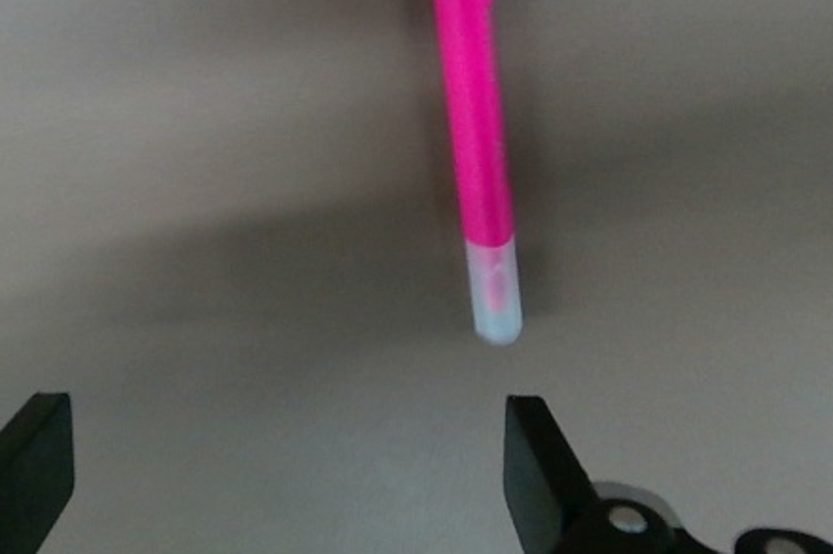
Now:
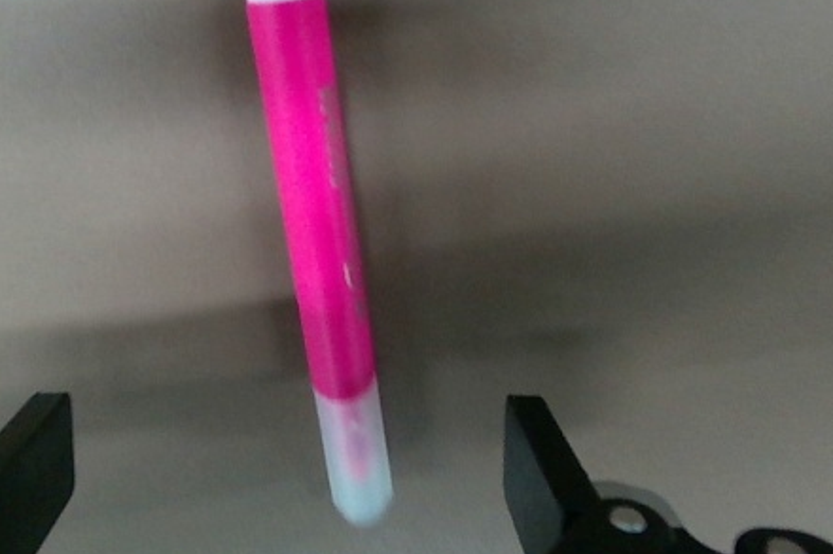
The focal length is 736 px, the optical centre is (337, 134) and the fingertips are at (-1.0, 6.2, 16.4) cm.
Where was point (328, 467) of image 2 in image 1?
[473, 301]
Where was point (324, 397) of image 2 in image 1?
[473, 243]
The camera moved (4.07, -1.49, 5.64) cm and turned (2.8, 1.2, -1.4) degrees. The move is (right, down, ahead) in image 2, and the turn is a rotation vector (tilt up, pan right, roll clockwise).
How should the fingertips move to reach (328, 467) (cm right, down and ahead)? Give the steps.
In image 1: (473, 301)
Lens distortion: small
Corrected for the turn = (473, 301) rotated by (-2.8, -1.2, 1.4) degrees = (454, 342)
Disparity in x = 454 - 328 = 126 px
Pixels from centre = 454 - 337 = 117 px
Depth = (focal length * move right - pixels from centre * move ahead) / disparity = (736 * 4.07 - 117 * 5.64) / 126 = (2995.52 - 659.88) / 126 = 2335.64 / 126 = 18.5 cm
Right of the camera = (x - centre x) * depth / focal length = (328 - 337) * 18.5 / 736 = -0.2 cm
Down from the camera = (y - centre y) * depth / focal length = (467 - 134) * 18.5 / 736 = 8.4 cm
Offset = (right, down, depth) - fingertips = (-0.2, 8.4, 18.5) - (-1.0, 6.2, 16.4) = (0.8, 2.2, 2.1) cm
Would closing now pinch that exact spot? no
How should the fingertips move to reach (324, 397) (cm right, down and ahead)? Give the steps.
In image 1: (473, 243)
Lens distortion: small
Corrected for the turn = (473, 243) rotated by (-2.8, -1.2, 1.4) degrees = (455, 283)
Disparity in x = 455 - 324 = 131 px
Pixels from centre = 455 - 337 = 118 px
Depth = (focal length * move right - pixels from centre * move ahead) / disparity = (736 * 4.07 - 118 * 5.64) / 131 = (2995.52 - 665.52) / 131 = 2330 / 131 = 17.8 cm
Right of the camera = (x - centre x) * depth / focal length = (324 - 337) * 17.8 / 736 = -0.3 cm
Down from the camera = (y - centre y) * depth / focal length = (397 - 134) * 17.8 / 736 = 6.4 cm
Offset = (right, down, depth) - fingertips = (-0.3, 6.4, 17.8) - (-1.0, 6.2, 16.4) = (0.7, 0.2, 1.4) cm
Would closing now pinch that exact spot? maybe
